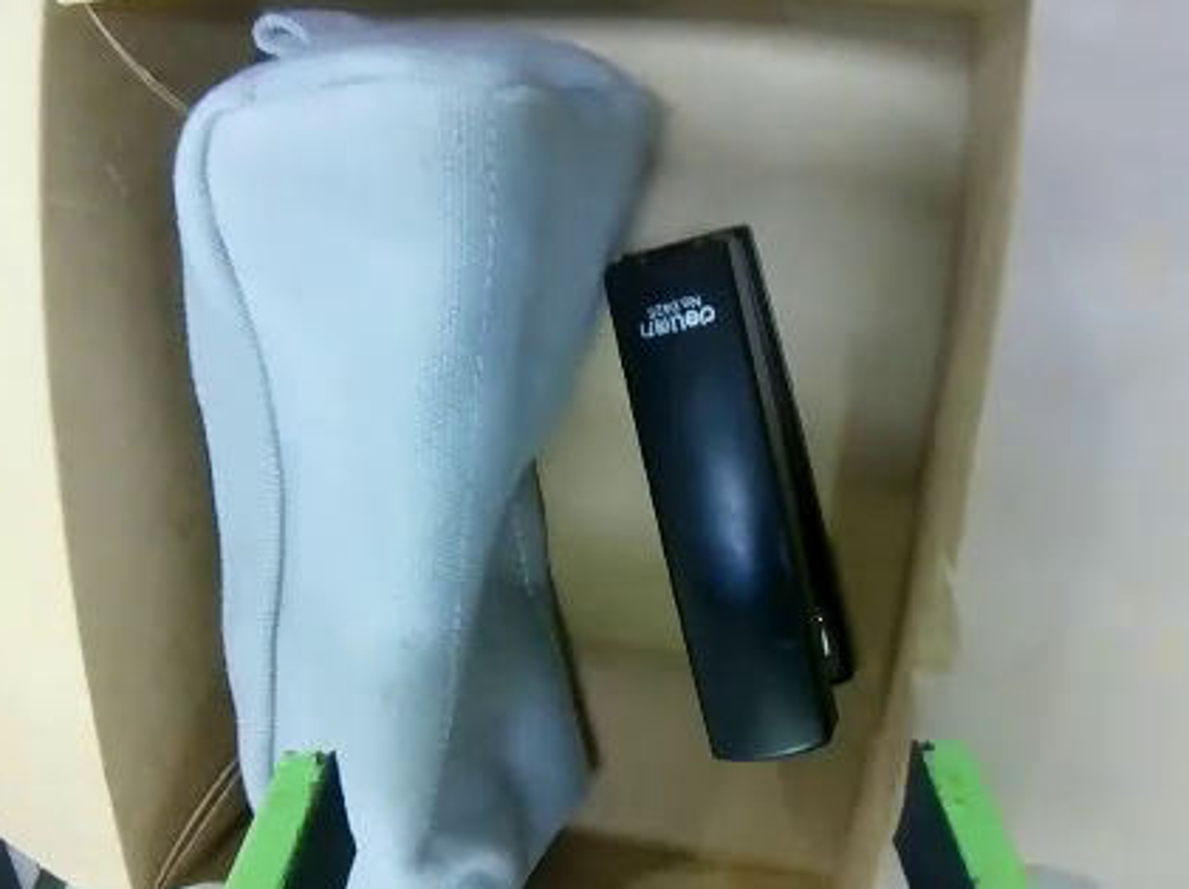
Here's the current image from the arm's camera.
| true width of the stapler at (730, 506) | 0.038 m |
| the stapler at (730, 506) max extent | 0.122 m |
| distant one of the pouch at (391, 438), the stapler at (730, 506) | the stapler |
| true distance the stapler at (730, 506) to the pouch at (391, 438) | 0.080 m |
